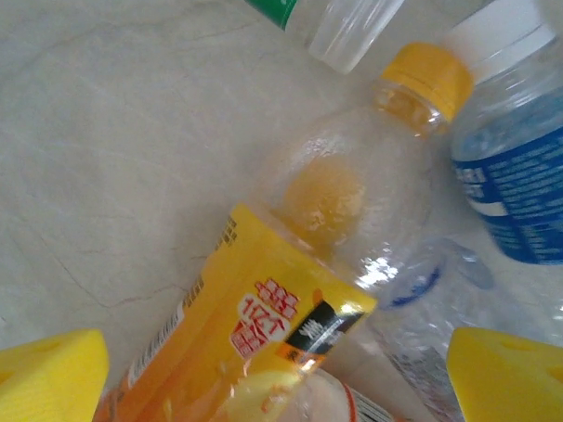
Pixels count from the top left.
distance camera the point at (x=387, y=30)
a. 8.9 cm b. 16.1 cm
b. 16.1 cm
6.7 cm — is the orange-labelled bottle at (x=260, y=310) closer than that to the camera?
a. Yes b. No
b. No
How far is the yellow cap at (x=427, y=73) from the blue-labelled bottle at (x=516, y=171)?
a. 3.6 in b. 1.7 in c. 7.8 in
b. 1.7 in
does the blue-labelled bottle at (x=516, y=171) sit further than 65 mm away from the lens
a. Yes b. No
a. Yes
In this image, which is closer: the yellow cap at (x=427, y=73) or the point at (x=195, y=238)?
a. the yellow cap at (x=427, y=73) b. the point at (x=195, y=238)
a. the yellow cap at (x=427, y=73)
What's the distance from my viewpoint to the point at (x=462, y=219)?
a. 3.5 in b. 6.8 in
b. 6.8 in
